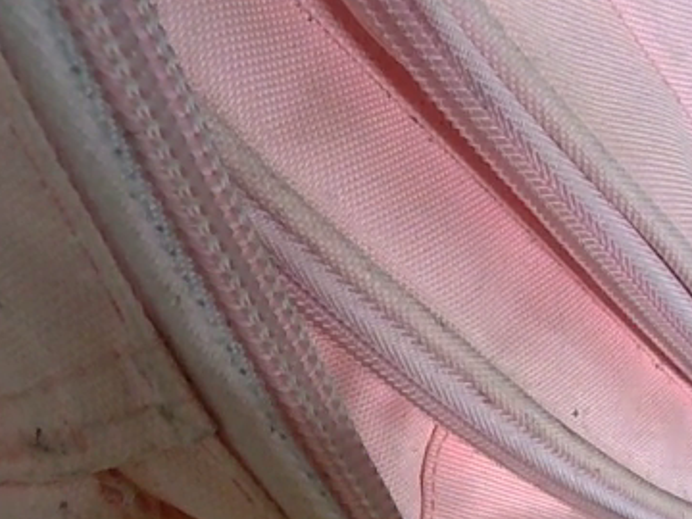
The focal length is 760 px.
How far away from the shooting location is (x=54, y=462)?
3.17 inches

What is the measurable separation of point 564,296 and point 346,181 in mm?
46

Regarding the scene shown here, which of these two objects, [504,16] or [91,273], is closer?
[91,273]

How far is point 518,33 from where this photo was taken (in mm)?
108

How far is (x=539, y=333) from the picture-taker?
127 millimetres

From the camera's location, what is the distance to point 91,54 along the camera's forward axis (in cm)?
6.8

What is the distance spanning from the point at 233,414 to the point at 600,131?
0.249 ft

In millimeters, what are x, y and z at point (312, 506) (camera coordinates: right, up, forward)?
(-3, -24, 73)

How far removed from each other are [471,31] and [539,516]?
95 mm

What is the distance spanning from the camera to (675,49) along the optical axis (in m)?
0.131

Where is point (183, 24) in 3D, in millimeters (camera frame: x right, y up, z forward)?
(-20, 29, 98)

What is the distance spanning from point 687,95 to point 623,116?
0.81 inches

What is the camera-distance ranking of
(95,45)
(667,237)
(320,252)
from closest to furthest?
1. (95,45)
2. (320,252)
3. (667,237)

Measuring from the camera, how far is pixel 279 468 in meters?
0.072

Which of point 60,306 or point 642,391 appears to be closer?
point 60,306

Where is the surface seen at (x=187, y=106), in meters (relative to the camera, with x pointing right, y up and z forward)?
(-0.014, 0.013, 0.071)

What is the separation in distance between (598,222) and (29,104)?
0.085m

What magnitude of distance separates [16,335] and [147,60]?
3.2 cm

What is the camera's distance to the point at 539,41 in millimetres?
111

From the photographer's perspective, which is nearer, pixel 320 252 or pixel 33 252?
pixel 33 252

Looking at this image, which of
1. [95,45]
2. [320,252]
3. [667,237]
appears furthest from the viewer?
[667,237]

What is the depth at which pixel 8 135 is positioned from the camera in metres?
0.072

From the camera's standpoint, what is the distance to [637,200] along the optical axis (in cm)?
12.2
